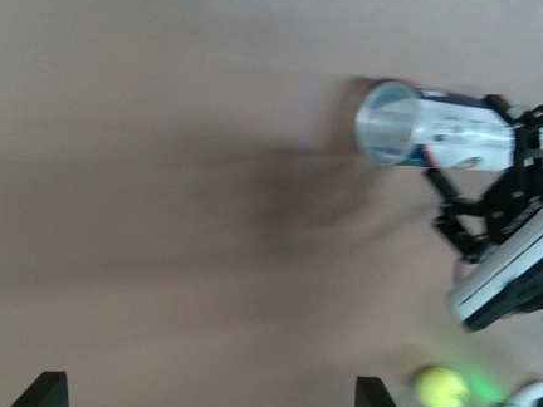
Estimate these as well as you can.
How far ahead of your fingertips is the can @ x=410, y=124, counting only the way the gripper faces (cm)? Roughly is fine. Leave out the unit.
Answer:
28
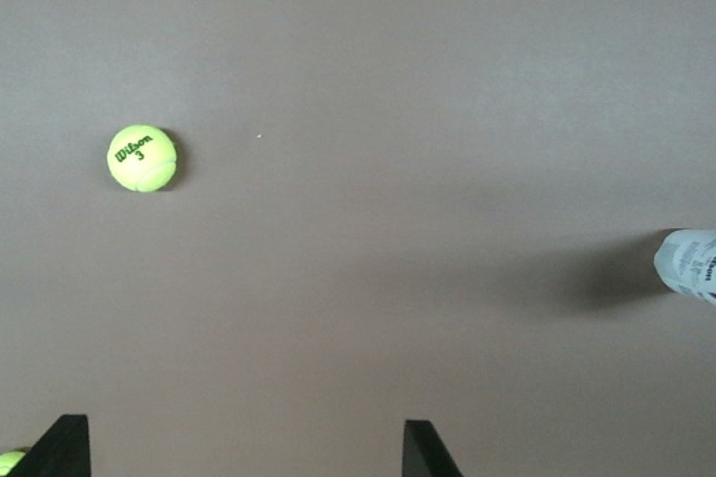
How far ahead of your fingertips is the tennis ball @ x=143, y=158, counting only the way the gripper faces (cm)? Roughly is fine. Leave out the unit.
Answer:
37
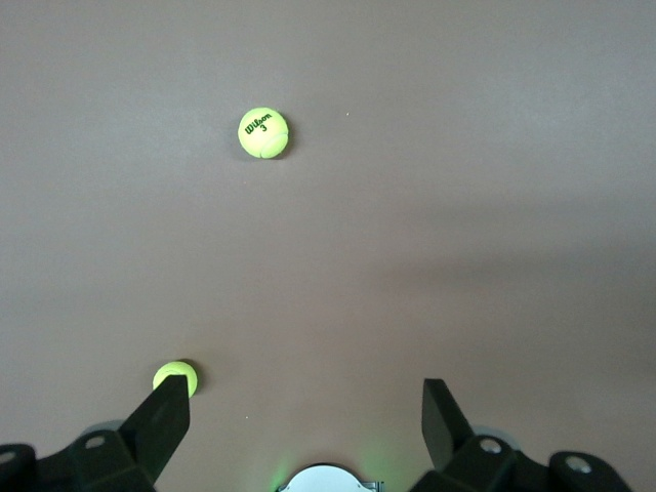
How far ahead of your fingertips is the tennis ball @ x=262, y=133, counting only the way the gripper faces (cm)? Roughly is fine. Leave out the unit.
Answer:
38
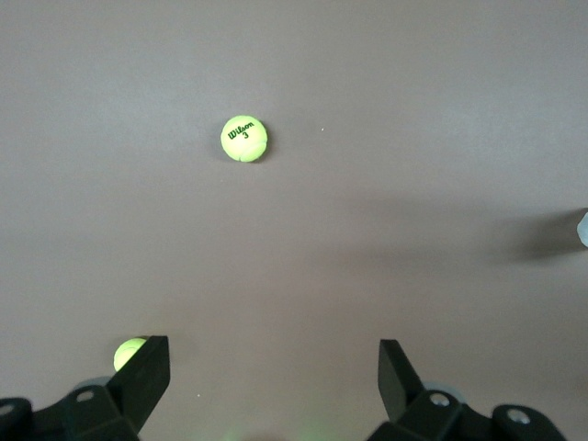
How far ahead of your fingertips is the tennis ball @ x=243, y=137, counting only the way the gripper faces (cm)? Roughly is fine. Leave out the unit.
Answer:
36
